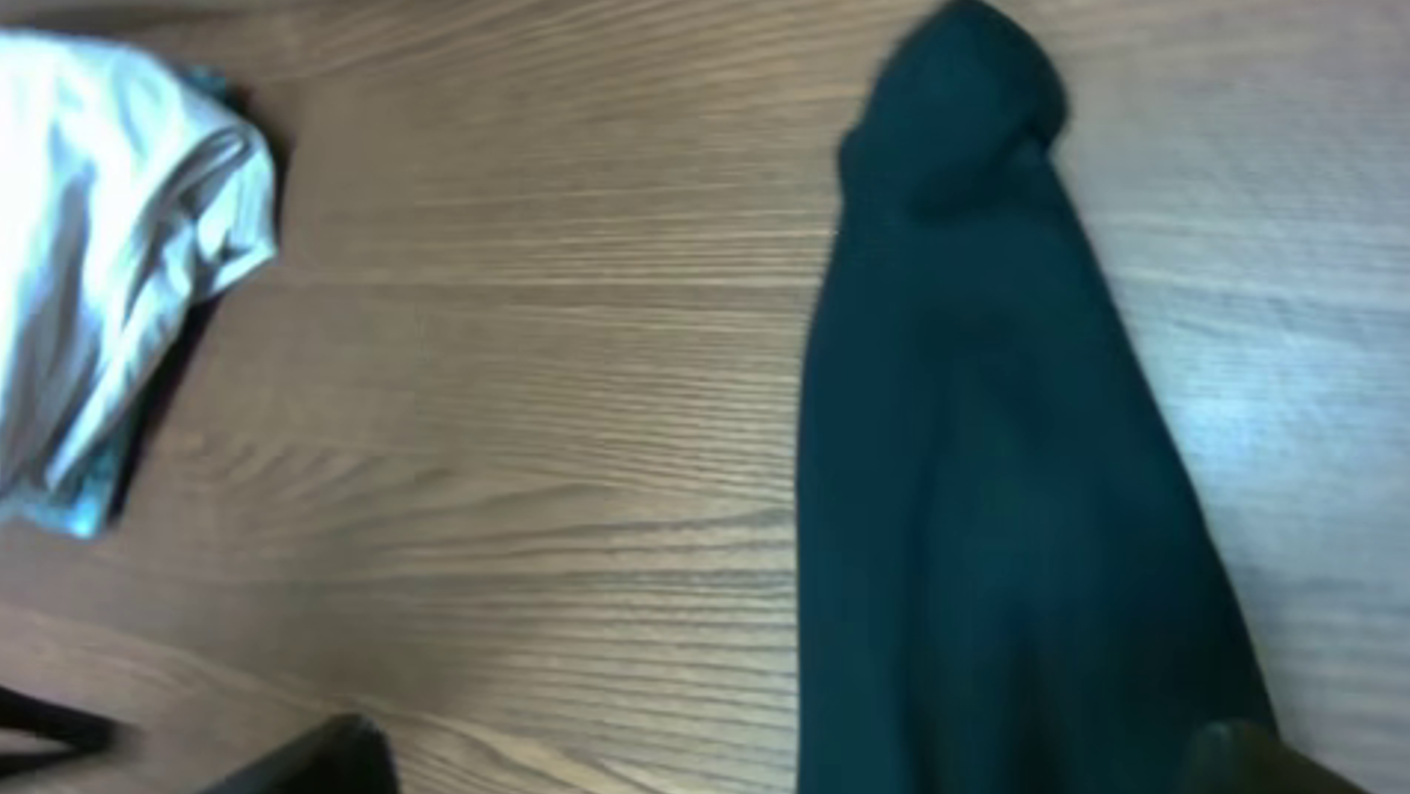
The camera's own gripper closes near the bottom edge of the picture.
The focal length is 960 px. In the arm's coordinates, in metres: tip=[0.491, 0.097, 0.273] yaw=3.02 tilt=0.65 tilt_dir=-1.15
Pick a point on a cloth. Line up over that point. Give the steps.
Cloth: pixel (1026, 653)
Going straight down, the gripper lands at: (1067, 597)
Offset right in the picture: about -0.016 m
Offset up in the picture: about -0.021 m
Picture right, in the arm's axes = (cos(yaw), sin(yaw)) = (cos(3.02), sin(3.02)) = (-0.993, 0.121)
Picture up, in the arm's axes = (-sin(yaw), cos(yaw)) = (-0.121, -0.993)
Move = offset right * picture right + offset up * picture up = -0.016 * (-0.993, 0.121) + (-0.021) * (-0.121, -0.993) = (0.018, 0.019) m
Target = tip + move = (0.491, 0.097) + (0.018, 0.019) = (0.509, 0.116) m
Distance to move = sqrt(0.018^2 + 0.019^2) = 0.026 m
Lined up before the move (within 0.02 m)? 0.026 >= 0.02, so no
